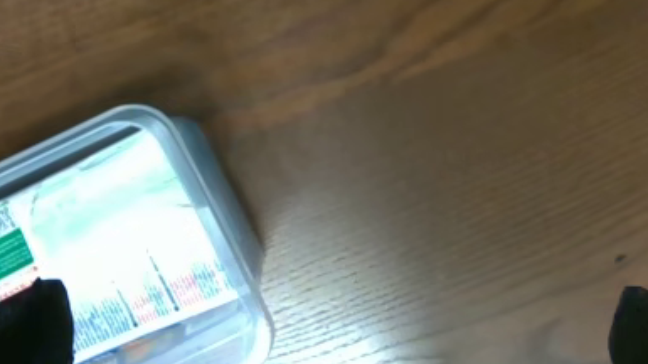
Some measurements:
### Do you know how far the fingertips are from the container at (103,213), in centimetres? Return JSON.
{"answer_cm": 21.4}

